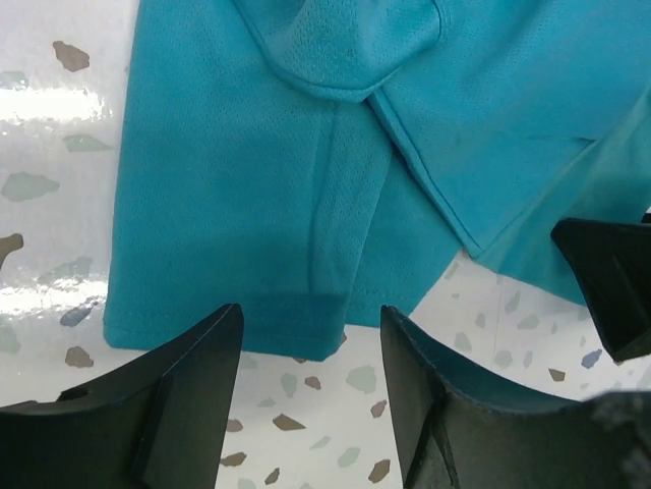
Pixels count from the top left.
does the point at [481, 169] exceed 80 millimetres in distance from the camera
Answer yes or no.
Yes
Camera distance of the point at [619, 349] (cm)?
17 centimetres
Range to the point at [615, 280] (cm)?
19 centimetres
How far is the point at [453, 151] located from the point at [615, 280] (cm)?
10 centimetres
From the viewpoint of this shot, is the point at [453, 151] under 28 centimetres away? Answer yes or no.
Yes
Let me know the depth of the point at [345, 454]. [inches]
8 inches
